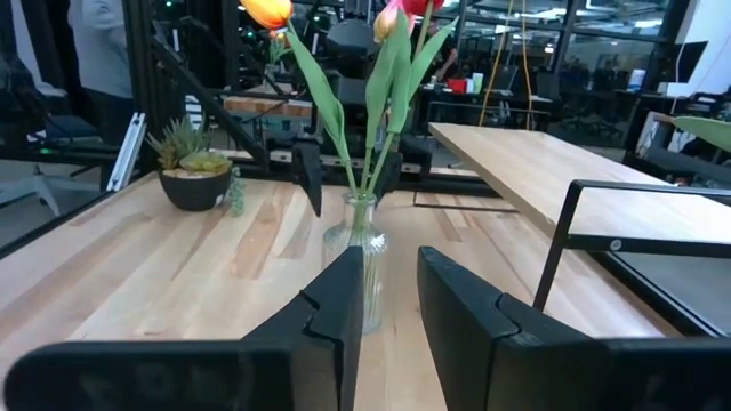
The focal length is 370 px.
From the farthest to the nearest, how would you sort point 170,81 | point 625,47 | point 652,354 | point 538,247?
point 625,47
point 170,81
point 538,247
point 652,354

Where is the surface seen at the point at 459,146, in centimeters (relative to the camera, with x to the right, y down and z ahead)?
(11.8, -6.8, 45.4)

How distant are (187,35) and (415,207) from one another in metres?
2.106

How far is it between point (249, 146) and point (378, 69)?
1.463 ft

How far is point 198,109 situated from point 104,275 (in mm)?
383

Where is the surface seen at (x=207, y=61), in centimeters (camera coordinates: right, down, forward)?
(-94.3, -85.1, 222.5)

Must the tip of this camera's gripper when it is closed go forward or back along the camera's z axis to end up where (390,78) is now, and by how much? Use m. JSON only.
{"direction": "forward", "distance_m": 0.189}

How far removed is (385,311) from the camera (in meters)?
0.375

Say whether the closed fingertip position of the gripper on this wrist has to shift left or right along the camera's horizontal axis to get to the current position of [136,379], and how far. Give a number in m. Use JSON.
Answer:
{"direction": "left", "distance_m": 0.032}

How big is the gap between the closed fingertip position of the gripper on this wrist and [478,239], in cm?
46.5

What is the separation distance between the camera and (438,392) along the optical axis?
11.42 inches

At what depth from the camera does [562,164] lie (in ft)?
1.358

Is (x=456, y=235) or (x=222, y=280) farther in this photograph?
(x=456, y=235)

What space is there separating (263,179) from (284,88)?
4.549ft

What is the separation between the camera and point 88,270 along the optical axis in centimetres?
38.6

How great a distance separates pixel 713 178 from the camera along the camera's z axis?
2.606m

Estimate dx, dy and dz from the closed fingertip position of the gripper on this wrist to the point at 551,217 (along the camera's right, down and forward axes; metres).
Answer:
(0.121, -0.008, 0.149)

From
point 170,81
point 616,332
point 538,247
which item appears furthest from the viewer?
point 170,81

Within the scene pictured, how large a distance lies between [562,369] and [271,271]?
40.4 cm

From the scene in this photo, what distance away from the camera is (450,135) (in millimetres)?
512

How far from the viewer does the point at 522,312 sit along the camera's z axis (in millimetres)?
66

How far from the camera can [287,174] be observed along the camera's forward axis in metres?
0.700

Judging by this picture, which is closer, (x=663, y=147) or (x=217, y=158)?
(x=217, y=158)

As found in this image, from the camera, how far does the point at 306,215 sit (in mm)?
572

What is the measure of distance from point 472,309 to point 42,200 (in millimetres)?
2994

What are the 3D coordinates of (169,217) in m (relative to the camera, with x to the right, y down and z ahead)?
(-0.272, 0.022, 0.518)

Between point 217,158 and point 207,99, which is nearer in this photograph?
point 217,158
